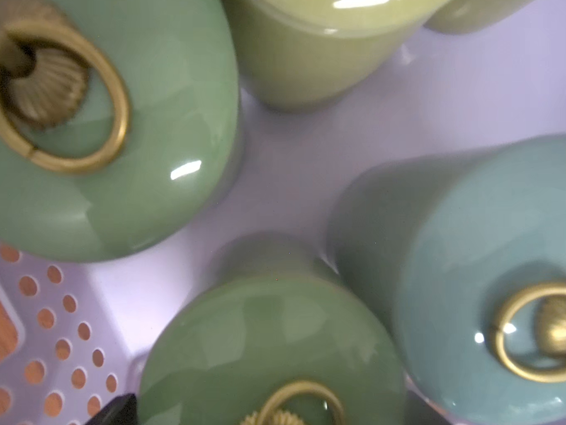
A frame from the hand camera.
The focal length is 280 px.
The lateral correction needed for the blue-green tea canister seen at 64,99 is to the left.
